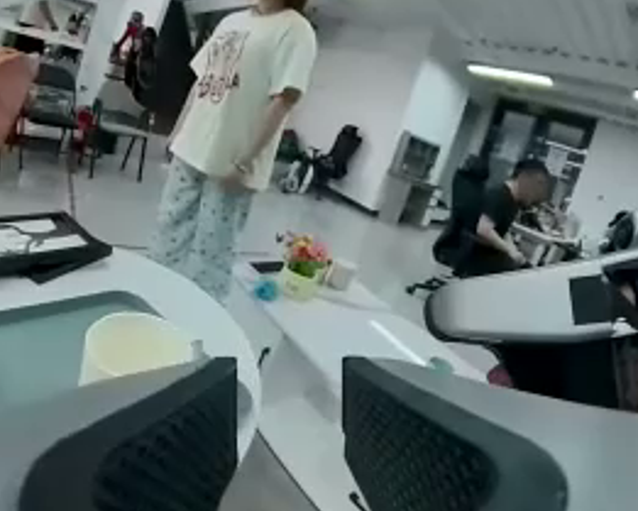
<question>Looking at this photo, what's the depth of the cup located at 133,348 (m)? Use a full sentence.</question>
<answer>The distance between the lens and the cup located at 133,348 is 0.26 m.</answer>
<question>Check whether the spot at pixel 546,336 lies at a greater depth than the spot at pixel 341,30. Reply YES or NO.</question>
<answer>NO</answer>
<question>Of the spot at pixel 365,147 and the spot at pixel 277,419, which is a longer way from the camera? Use a full sentence.</question>
<answer>For the spot at pixel 365,147 versus the spot at pixel 277,419, the deeper object is the spot at pixel 365,147.</answer>
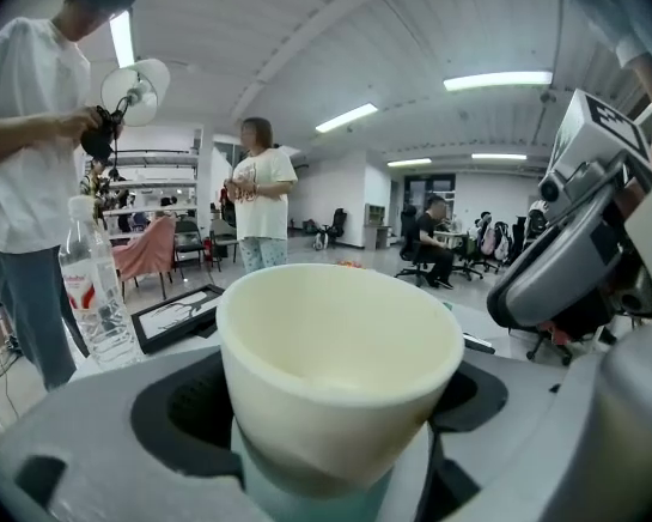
<question>Looking at this photo, what's the depth of the spot at pixel 202,247 (m)? Use a full sentence.</question>
<answer>The distance between the lens and the spot at pixel 202,247 is 2.50 m.</answer>
<question>Check whether the spot at pixel 272,201 lies at a greater depth than the spot at pixel 342,99. Reply YES or NO.</question>
<answer>NO</answer>
<question>Of the spot at pixel 304,125 and the spot at pixel 434,121, which is a longer way from the camera? Use a full sentence.</question>
<answer>For the spot at pixel 304,125 versus the spot at pixel 434,121, the deeper object is the spot at pixel 304,125.</answer>
